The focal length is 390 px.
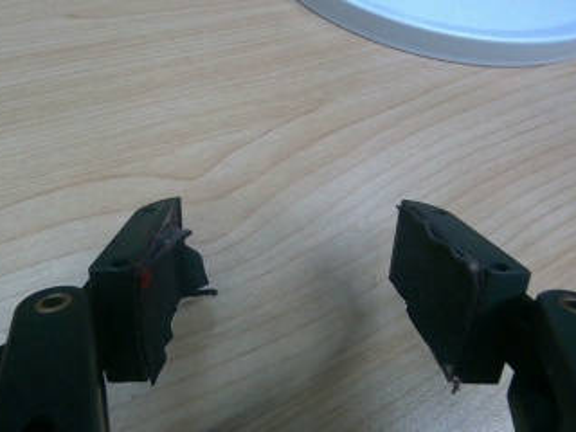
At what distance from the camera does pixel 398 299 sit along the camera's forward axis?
0.119 m

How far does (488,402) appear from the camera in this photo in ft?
0.354

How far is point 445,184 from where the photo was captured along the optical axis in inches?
5.77

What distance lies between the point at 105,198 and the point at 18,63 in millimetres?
81

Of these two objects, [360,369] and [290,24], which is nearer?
[360,369]

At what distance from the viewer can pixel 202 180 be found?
0.435 feet

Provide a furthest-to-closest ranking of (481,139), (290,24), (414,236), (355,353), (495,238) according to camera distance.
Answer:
1. (290,24)
2. (481,139)
3. (495,238)
4. (355,353)
5. (414,236)

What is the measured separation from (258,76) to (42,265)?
0.361 ft

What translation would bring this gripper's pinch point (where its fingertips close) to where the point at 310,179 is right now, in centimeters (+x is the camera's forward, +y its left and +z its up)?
(2.8, -0.8, 1.5)

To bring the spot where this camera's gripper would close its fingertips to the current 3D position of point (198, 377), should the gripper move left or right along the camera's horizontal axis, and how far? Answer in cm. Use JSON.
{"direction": "left", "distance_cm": 2.3}

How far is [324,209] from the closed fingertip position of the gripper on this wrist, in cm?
2.5

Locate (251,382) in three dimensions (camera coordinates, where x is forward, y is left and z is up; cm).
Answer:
(10.1, 1.0, -4.4)

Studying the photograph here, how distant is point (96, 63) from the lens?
156 millimetres

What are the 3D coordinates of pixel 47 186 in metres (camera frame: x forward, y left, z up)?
(0.123, 0.080, 0.010)

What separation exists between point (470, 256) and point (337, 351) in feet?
0.165

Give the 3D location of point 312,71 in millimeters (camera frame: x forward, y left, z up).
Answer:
(171, -10, 63)

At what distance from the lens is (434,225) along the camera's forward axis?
3.36 inches

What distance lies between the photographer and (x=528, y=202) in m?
0.147

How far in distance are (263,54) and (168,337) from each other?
0.136 m

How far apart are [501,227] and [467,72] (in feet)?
0.269

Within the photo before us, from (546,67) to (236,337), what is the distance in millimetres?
190

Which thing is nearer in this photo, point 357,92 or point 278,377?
point 278,377

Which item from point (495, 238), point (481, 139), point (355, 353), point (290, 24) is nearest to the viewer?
point (355, 353)

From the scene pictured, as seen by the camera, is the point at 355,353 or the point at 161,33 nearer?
the point at 355,353

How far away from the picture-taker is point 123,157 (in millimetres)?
134

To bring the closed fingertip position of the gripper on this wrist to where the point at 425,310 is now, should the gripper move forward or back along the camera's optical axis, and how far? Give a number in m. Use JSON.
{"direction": "back", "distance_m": 0.027}

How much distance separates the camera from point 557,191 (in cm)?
15.2
